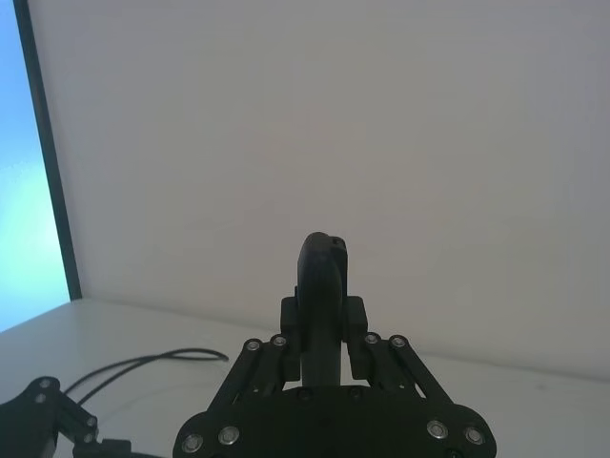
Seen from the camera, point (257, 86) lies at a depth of 56.8 cm.
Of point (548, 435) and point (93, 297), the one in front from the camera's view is point (548, 435).
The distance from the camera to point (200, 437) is 9.6 cm.
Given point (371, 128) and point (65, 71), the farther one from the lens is point (65, 71).
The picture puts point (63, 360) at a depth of 57.7 cm.
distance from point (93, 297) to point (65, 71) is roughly 45.9 cm
